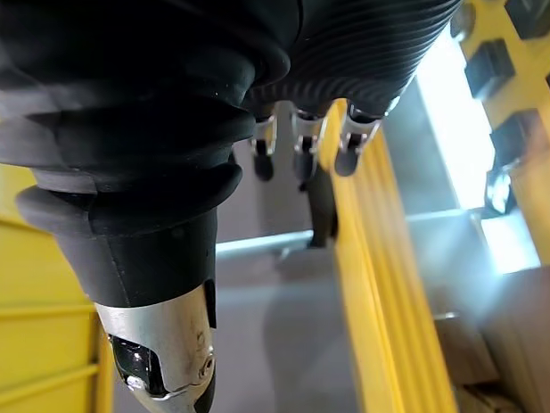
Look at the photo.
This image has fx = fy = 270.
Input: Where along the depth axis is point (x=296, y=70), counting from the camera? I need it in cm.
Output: Point (x=296, y=70) sits about 8.7 cm away.
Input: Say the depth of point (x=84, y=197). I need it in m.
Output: About 0.057 m.
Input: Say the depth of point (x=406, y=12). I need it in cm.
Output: 7.4 cm.
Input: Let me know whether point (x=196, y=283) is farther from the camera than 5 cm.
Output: yes
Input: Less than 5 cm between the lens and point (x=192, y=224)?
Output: no
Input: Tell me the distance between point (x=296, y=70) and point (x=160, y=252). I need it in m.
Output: About 0.069 m.
